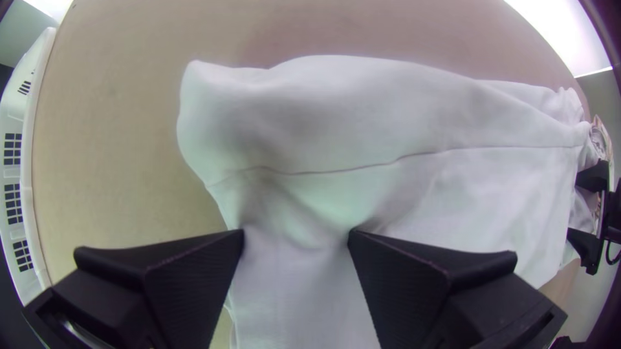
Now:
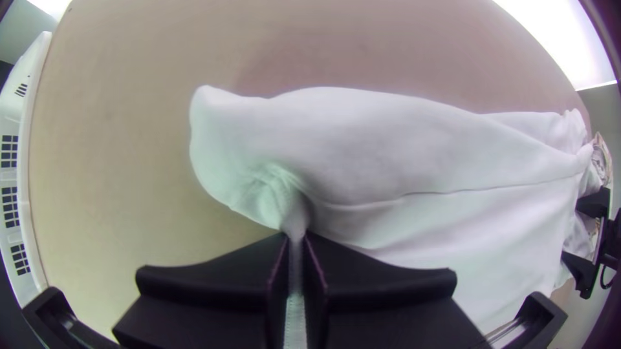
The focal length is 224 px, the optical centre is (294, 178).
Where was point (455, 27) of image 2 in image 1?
[447, 24]
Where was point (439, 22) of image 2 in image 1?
[432, 21]
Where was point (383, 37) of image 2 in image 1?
[384, 35]
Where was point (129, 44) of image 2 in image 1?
[165, 38]
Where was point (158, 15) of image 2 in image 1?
[191, 14]
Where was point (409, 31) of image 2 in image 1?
[406, 29]
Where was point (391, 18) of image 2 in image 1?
[390, 18]
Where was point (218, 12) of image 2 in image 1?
[246, 14]
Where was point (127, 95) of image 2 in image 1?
[164, 80]
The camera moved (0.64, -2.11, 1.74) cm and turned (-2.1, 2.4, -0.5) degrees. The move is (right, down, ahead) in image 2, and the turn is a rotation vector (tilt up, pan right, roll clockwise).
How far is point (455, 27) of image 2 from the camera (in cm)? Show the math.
Match in image 1: (447, 24)
Lens distortion: too large to triangulate
Depth ≈ 10.1 cm
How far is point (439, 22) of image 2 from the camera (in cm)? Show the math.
Match in image 1: (432, 21)
Lens distortion: too large to triangulate
Depth ≈ 10.0 cm
